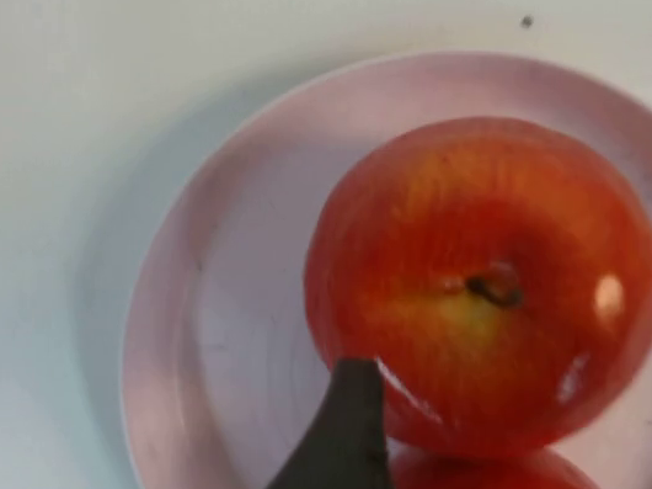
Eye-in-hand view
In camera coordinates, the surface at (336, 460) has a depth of 7.6cm.
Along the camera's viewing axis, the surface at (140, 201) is 23.3cm out.
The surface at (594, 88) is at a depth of 19.7cm.
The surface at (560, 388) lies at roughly 14.8cm from the camera.
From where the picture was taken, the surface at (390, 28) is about 21.6cm away.
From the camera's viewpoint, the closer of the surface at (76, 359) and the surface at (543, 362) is the surface at (543, 362).
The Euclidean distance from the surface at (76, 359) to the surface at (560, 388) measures 16.1cm.
